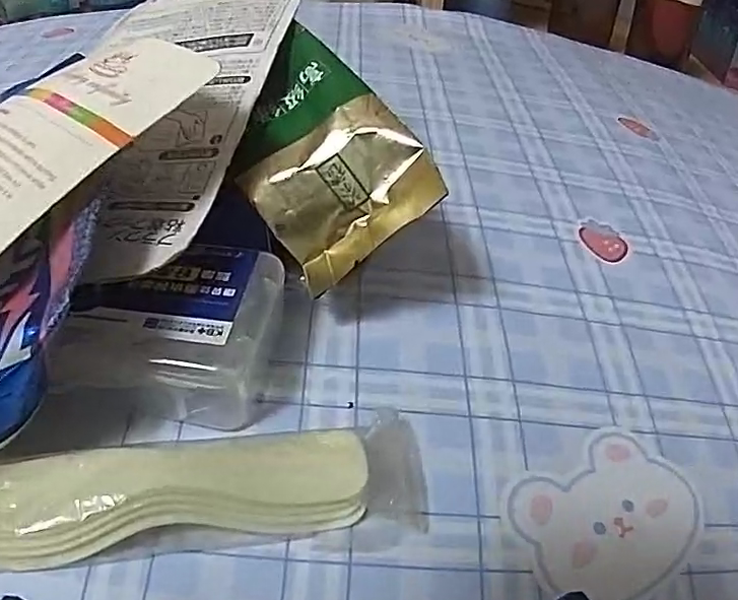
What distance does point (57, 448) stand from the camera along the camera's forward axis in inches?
6.49

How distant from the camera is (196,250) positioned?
19.3cm

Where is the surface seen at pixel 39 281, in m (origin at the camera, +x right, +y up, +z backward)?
(-0.079, 0.007, -0.137)

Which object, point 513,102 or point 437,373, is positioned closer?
point 437,373

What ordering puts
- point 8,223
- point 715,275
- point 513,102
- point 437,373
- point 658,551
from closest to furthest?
1. point 8,223
2. point 658,551
3. point 437,373
4. point 715,275
5. point 513,102

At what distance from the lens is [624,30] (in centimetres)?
57.6

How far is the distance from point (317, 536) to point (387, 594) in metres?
0.024

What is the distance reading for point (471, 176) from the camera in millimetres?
299

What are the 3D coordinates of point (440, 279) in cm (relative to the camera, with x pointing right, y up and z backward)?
(2.7, 0.8, -23.7)

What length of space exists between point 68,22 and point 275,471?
498 mm

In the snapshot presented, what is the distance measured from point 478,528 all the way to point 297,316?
94 mm

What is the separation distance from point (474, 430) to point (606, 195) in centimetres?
17.8

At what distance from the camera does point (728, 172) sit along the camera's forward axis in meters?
0.368

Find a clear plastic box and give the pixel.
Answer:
(194,348)

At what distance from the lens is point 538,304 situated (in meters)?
0.234

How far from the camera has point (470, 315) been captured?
0.224m

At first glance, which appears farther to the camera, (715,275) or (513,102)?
(513,102)

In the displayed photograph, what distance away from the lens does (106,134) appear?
0.149m

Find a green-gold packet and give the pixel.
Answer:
[346, 186]
